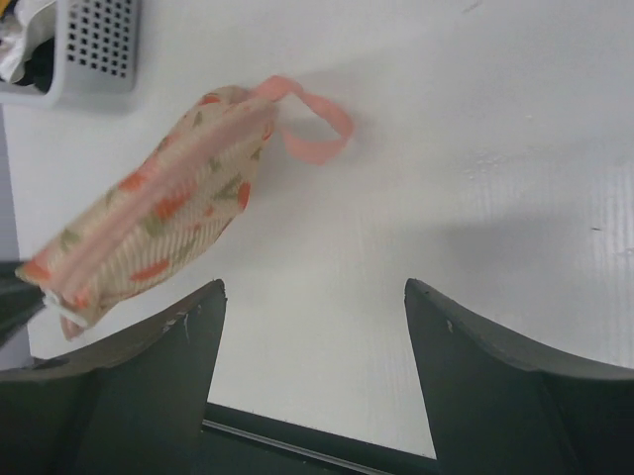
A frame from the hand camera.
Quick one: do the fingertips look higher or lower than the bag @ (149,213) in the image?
Lower.
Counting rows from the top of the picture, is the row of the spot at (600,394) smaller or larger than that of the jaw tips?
Larger.
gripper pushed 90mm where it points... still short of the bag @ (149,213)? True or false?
False.
